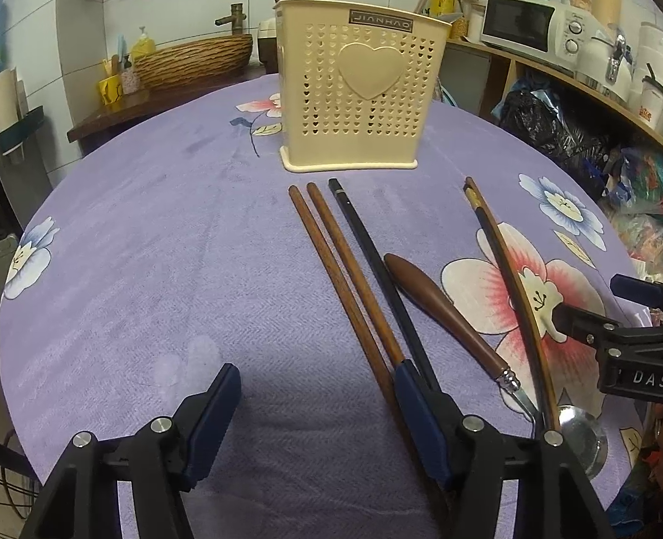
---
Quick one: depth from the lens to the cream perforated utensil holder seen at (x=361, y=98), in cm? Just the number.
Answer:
21.3
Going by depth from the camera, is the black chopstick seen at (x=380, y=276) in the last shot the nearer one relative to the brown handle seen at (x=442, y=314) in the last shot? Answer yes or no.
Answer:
no
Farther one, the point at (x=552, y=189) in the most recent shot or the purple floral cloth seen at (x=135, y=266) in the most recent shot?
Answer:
point at (x=552, y=189) in the most recent shot
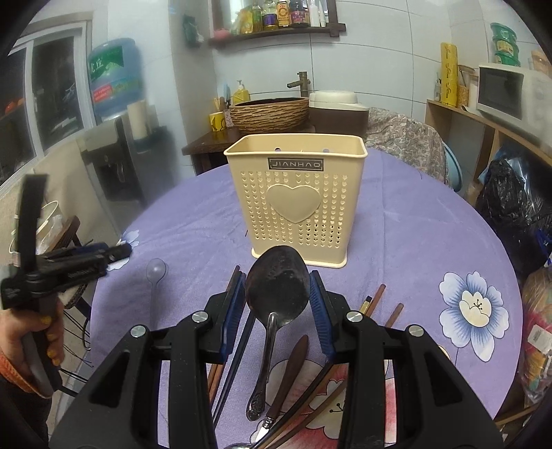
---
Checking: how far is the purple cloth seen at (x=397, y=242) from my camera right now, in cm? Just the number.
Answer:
28.7
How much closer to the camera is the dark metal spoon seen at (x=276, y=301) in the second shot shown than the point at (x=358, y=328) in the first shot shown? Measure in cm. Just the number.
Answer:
3.8
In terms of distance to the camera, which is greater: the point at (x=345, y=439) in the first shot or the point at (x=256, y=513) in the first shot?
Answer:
point at (x=345, y=439) in the first shot
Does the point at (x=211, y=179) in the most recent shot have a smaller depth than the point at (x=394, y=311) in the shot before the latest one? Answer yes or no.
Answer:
no
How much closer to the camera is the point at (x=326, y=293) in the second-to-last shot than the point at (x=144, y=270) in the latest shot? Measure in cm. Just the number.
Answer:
12.7
